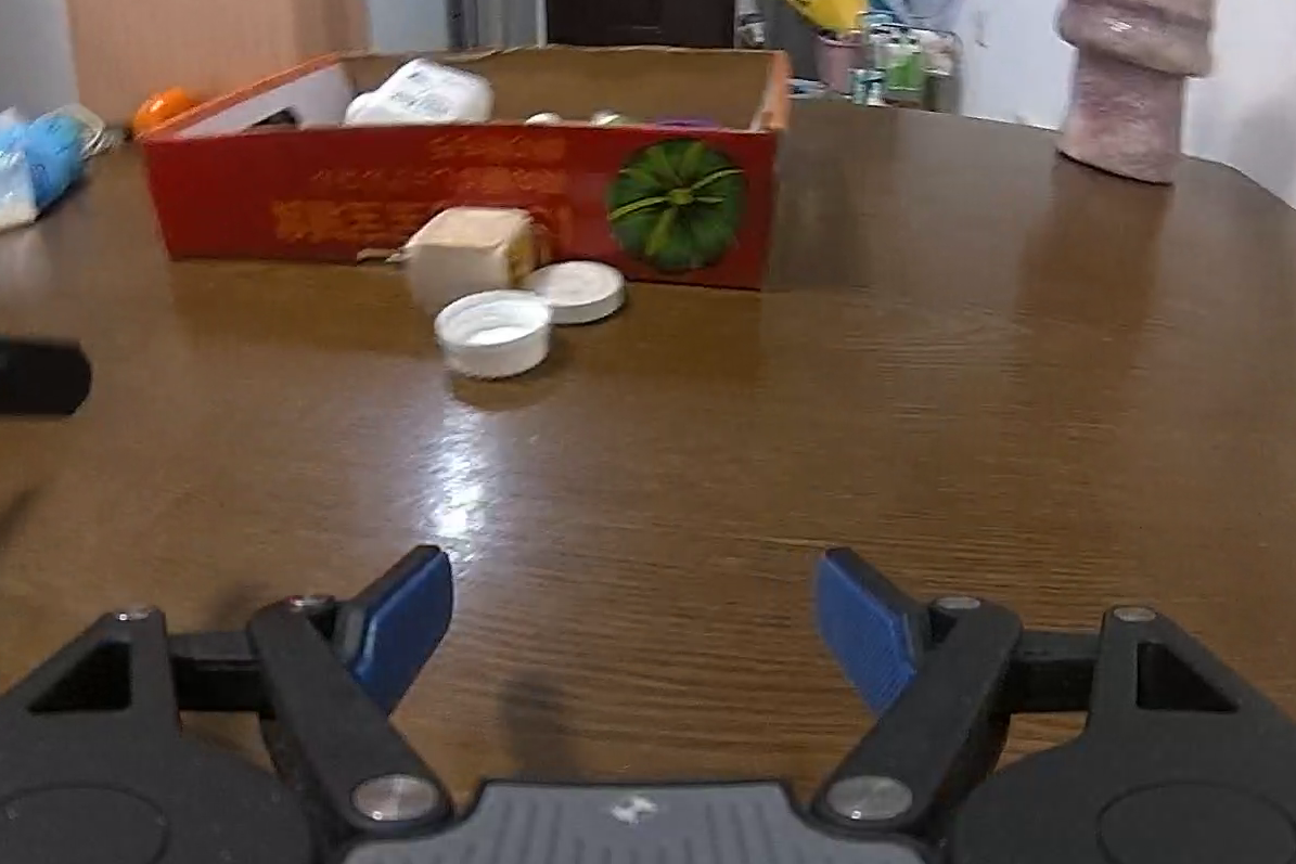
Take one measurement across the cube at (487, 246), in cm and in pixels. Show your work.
Real span ≈ 5.6 cm
Edge pixels: (405, 274), (537, 230)
Span in pixels = √((537 − 405)² + (274 − 230)²) = 139 px
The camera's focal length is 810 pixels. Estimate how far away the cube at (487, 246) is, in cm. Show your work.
Distance = focal length × real span ÷ span in pixels = 810 × 5.6 ÷ 139 = 32.6 cm
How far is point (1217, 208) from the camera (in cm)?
47.6
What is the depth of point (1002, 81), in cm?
151.2
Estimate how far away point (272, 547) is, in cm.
20.2
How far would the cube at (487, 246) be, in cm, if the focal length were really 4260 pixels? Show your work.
Distance = focal length × real span ÷ span in pixels = 4260 × 5.6 ÷ 139 = 171.6 cm
